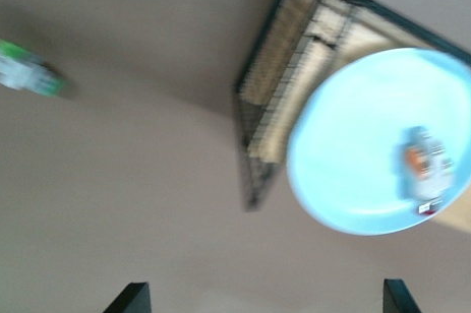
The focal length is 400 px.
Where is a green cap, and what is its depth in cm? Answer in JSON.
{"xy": [22, 70], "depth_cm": 40.3}
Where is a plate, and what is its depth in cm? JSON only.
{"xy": [352, 147], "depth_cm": 35.5}
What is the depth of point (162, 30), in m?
0.44
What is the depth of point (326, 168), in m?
0.36
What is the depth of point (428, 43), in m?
0.32
